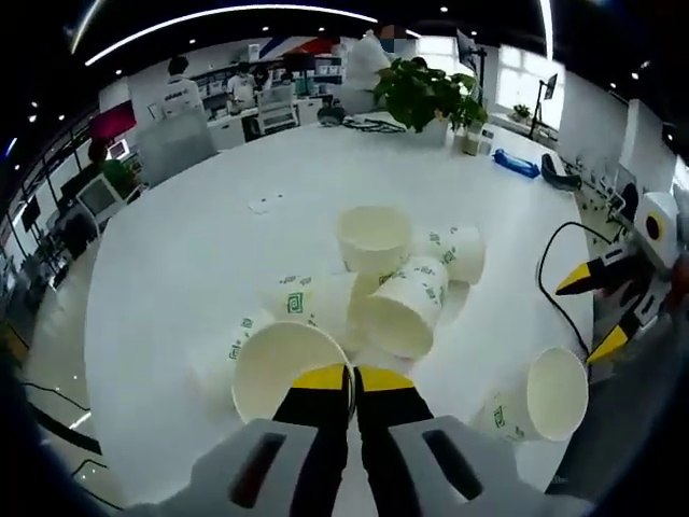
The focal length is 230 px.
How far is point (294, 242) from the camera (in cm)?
32.3
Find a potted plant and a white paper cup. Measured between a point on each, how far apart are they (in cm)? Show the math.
Potted plant: pixel (429, 99), depth ≈ 53.0 cm
White paper cup: pixel (374, 234), depth ≈ 20.4 cm
Difference in the image plane ≈ 50.2 cm
Depth difference = 53.0 − 20.4 = 32.6 cm
Total distance = √(difference in the image plane² + depth difference²) = √(50.2² + 32.6²) = 59.9 cm
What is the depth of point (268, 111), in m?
2.265
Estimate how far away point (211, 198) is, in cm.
45.3
